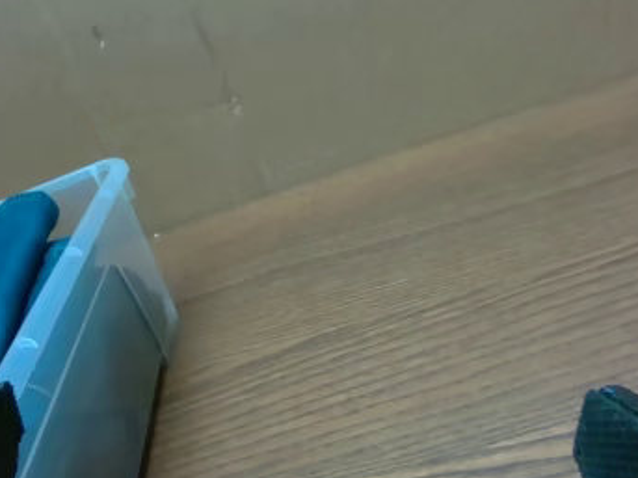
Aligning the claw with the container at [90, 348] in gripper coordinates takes 114 millimetres to the left and 140 millimetres down.
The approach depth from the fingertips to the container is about 189 millimetres.
